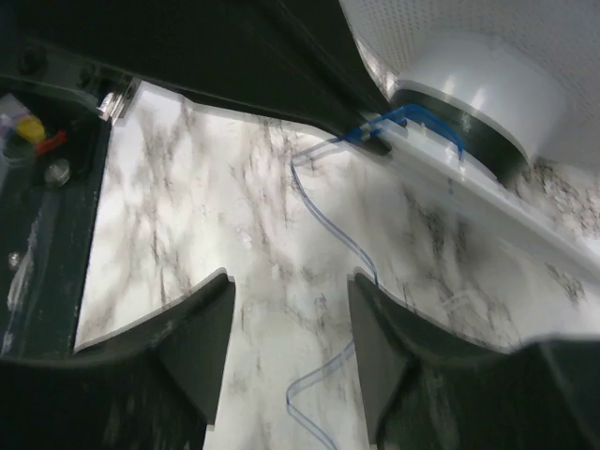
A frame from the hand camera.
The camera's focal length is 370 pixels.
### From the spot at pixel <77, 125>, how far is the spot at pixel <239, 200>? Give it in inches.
About 9.6 in

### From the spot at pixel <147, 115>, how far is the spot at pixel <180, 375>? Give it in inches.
About 15.8 in

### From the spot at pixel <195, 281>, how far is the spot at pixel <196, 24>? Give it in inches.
About 10.5 in

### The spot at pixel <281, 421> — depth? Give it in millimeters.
About 244 mm

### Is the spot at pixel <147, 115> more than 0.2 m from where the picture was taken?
Yes

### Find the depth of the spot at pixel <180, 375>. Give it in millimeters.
About 87 mm

